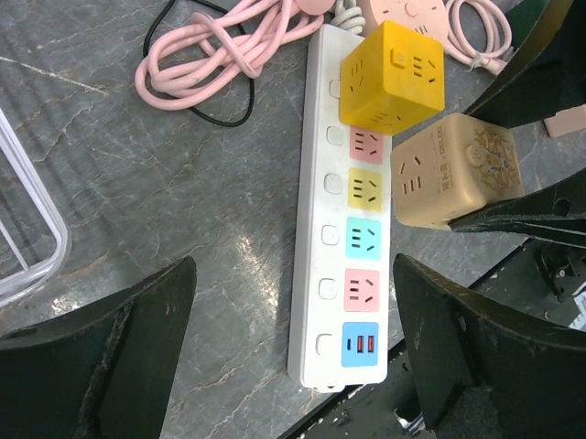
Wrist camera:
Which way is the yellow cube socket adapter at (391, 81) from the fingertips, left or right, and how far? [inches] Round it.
That's 3 inches to the right.
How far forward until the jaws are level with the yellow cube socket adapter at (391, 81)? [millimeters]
I'd say 155 millimeters.
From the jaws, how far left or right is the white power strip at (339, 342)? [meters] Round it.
About 0.03 meters to the right.
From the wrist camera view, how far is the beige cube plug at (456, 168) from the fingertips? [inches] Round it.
4 inches.
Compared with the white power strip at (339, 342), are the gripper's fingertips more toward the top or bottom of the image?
The gripper's fingertips are nearer the top of the image than the white power strip at (339, 342).
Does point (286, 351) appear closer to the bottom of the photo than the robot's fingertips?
Yes.
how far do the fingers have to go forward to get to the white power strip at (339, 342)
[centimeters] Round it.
2 centimeters from the fingertips.
